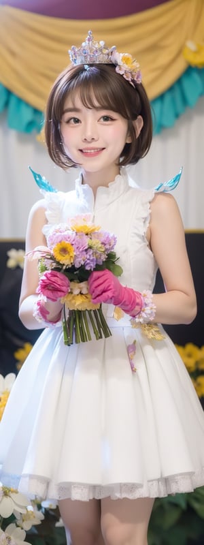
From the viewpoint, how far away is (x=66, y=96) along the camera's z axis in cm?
276

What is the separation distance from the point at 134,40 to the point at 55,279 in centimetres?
256

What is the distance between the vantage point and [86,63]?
2845 millimetres

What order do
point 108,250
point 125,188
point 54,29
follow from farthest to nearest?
point 54,29 → point 125,188 → point 108,250

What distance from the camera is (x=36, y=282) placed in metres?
2.93

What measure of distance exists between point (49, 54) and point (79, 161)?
6.94ft

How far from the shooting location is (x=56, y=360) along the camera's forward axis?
8.74 ft

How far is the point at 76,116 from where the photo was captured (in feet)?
9.05

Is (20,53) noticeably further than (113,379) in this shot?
Yes

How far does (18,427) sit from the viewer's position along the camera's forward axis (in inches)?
104

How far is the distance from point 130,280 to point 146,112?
44cm

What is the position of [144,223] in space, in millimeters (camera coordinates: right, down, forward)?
(100, -114, 2815)

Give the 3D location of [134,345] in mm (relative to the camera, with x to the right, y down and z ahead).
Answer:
(72, 162, 2672)

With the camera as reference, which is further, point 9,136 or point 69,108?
point 9,136

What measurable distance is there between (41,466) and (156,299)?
460 mm

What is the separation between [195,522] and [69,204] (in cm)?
131

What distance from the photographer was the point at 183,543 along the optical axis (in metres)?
3.81

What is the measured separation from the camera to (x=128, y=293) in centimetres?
249

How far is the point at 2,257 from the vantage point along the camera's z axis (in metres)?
4.85

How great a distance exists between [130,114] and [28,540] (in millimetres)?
1420

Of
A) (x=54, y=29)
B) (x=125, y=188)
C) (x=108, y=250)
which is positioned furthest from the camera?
(x=54, y=29)

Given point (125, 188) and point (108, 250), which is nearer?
point (108, 250)

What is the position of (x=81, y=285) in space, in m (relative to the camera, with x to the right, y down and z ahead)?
(-0.04, 0.03, 2.44)
